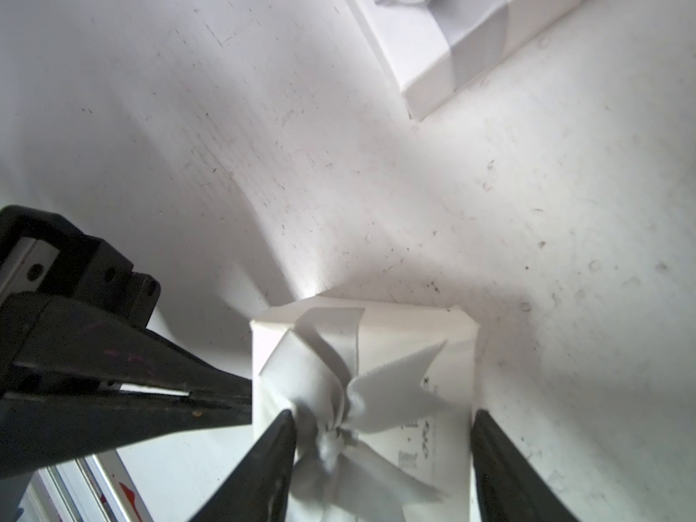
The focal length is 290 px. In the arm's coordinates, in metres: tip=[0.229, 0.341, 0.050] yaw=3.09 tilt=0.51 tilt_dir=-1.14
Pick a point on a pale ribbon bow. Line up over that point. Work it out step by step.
Pale ribbon bow: at (342, 396)
Where the gripper would land: (385, 425)
Offset right in the image ~ -0.012 m
Offset up in the image ~ 0.010 m
Image right, in the arm's axes = (cos(yaw), sin(yaw)) = (cos(3.09), sin(3.09)) = (-0.999, 0.052)
Image up, in the arm's axes = (-sin(yaw), cos(yaw)) = (-0.052, -0.999)
Move = offset right * image right + offset up * image up = -0.012 * (-0.999, 0.052) + 0.010 * (-0.052, -0.999) = (0.011, -0.011) m
Goal = tip + move = (0.229, 0.341) + (0.011, -0.011) = (0.240, 0.330) m
Distance to move = sqrt(0.011**2 + (-0.011)**2) = 0.016 m
Lined up before moving (within 0.02 m)? 0.016 < 0.02, so yes
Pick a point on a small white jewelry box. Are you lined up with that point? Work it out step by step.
Small white jewelry box: at (419, 357)
Where the gripper would land: (385, 425)
Offset right in the image ~ 0.011 m
Offset up in the image ~ 0.022 m
Image right, in the arm's axes = (cos(yaw), sin(yaw)) = (cos(3.09), sin(3.09)) = (-0.999, 0.052)
Image up, in the arm's axes = (-sin(yaw), cos(yaw)) = (-0.052, -0.999)
Move = offset right * image right + offset up * image up = 0.011 * (-0.999, 0.052) + 0.022 * (-0.052, -0.999) = (-0.012, -0.021) m
Goal = tip + move = (0.229, 0.341) + (-0.012, -0.021) = (0.217, 0.320) m
Distance to move = sqrt((-0.012)**2 + (-0.021)**2) = 0.024 m
Lined up (within 0.02 m)? 0.024 >= 0.02, so no
